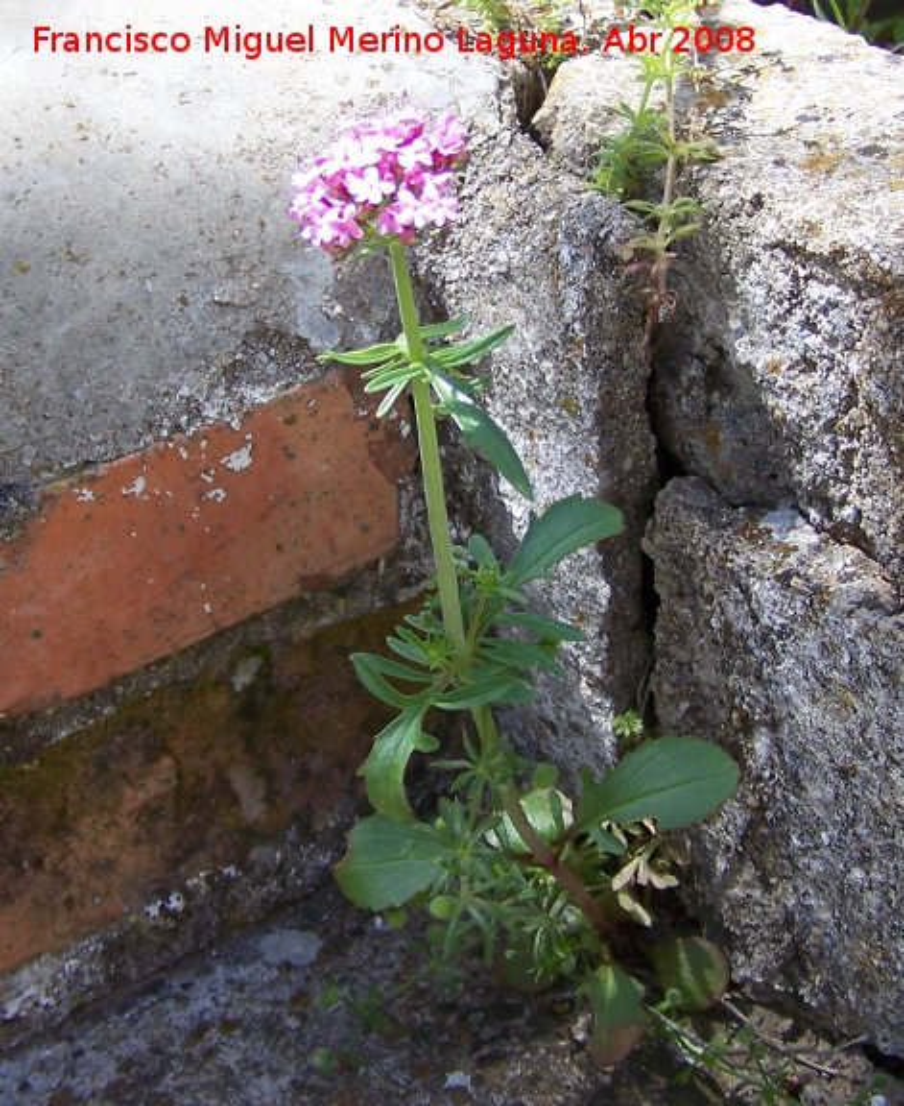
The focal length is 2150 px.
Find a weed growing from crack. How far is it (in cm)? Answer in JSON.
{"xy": [490, 661], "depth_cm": 61.3}
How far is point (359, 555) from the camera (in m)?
0.69
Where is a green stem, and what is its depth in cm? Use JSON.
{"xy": [428, 457], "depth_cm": 58.1}
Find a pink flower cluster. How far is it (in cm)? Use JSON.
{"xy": [380, 181], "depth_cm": 54.1}
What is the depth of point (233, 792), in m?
0.69
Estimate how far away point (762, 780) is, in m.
0.63
